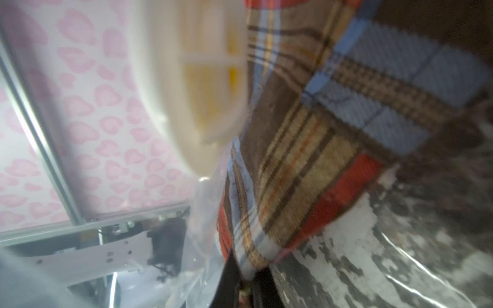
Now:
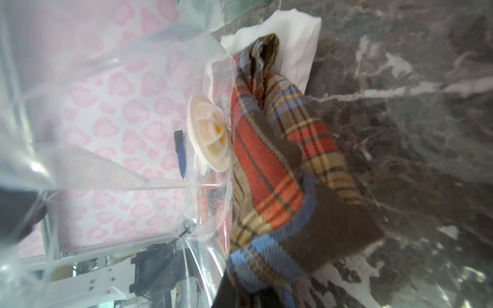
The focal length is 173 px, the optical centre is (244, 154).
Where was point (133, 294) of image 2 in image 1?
[151, 266]
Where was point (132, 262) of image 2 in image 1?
[148, 235]
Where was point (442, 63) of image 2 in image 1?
out of view
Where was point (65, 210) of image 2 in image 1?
[81, 181]
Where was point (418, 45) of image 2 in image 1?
out of view
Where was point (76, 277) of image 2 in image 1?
[95, 248]
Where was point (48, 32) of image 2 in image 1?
out of view
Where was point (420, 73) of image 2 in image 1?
out of view
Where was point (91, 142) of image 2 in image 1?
[95, 112]
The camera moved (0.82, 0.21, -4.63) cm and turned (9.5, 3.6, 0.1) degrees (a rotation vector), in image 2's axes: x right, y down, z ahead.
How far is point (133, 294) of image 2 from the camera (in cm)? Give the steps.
In image 1: (151, 266)
Lens distortion: small, but non-square pixels can throw off triangulation
Depth by eye ≈ 31.9 cm
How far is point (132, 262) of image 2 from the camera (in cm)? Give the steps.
In image 1: (148, 235)
Lens distortion: small, but non-square pixels can throw off triangulation
Depth by eye ≈ 35.2 cm
